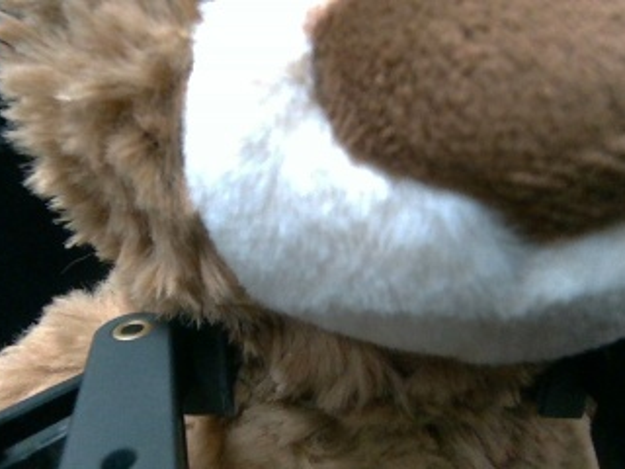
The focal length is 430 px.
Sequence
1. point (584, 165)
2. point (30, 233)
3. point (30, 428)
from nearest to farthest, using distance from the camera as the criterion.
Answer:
point (584, 165), point (30, 428), point (30, 233)

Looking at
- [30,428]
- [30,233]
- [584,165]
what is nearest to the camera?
[584,165]

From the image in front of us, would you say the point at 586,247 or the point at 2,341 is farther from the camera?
the point at 2,341

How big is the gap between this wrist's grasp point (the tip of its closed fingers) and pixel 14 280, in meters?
1.264

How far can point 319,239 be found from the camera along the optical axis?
0.174ft

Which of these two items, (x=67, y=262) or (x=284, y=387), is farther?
(x=67, y=262)

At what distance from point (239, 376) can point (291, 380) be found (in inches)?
0.45

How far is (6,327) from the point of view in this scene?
112.0 centimetres

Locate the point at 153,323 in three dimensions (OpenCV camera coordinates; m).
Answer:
(-0.027, 0.015, 0.072)

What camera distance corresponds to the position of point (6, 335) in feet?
3.690

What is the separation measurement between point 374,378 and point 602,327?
3.3 cm

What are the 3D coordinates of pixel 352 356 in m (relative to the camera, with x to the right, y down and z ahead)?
(0.006, 0.019, 0.067)

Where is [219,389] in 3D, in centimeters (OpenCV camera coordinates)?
(-1.6, 2.7, 7.3)

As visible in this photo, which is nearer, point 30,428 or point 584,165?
point 584,165

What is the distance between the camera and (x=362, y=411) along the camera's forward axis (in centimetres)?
7.0

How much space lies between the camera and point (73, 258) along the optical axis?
115.8 cm

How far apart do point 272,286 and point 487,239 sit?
0.095 feet

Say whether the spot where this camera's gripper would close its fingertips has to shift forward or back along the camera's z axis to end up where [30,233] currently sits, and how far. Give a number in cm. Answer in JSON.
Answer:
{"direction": "forward", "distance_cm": 97.9}

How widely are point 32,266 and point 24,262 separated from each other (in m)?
0.020

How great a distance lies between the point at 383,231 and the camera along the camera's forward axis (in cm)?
5.0

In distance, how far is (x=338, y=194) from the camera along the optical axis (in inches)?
1.99

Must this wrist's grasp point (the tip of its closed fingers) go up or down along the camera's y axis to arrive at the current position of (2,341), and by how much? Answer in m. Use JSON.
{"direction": "down", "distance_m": 0.271}

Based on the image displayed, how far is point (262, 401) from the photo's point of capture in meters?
0.075

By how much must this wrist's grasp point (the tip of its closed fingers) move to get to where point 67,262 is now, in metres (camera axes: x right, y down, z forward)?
(-0.669, 0.070, 1.042)

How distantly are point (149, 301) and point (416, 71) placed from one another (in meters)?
0.054

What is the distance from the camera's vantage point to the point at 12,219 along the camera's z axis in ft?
3.479
